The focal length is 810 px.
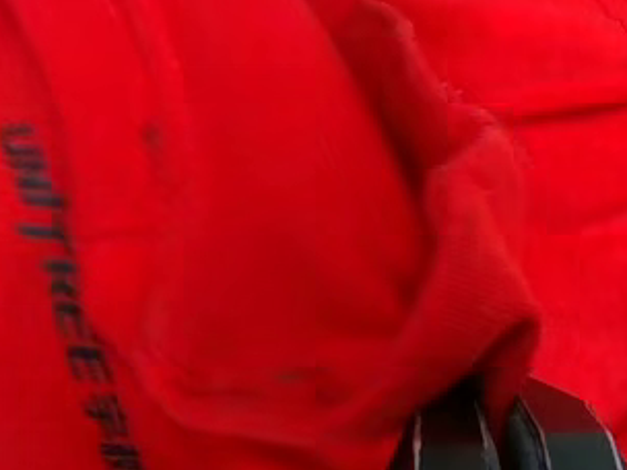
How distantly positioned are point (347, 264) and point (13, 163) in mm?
56

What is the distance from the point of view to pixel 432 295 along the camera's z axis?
8.3 centimetres

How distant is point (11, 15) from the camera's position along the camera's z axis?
138 millimetres

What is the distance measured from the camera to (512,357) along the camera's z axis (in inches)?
3.06

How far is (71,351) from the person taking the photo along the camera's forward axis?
12.4cm

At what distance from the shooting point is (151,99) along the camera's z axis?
4.92 inches

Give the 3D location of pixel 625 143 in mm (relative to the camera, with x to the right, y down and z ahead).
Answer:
(61, -18, 154)

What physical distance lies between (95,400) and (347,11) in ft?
0.287

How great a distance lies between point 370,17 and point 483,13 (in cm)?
2.9

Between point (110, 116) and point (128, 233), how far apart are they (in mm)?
18

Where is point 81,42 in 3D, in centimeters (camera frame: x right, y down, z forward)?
(-3.4, -2.8, 13.0)

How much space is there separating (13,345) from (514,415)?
0.080 metres

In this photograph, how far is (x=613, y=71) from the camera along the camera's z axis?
0.529ft

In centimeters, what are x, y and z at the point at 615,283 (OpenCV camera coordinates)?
(4.9, 0.8, 12.6)

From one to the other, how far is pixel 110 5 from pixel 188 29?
0.043 ft

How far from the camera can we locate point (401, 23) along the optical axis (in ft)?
0.500

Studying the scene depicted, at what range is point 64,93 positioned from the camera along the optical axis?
131mm

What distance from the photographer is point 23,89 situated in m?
0.137
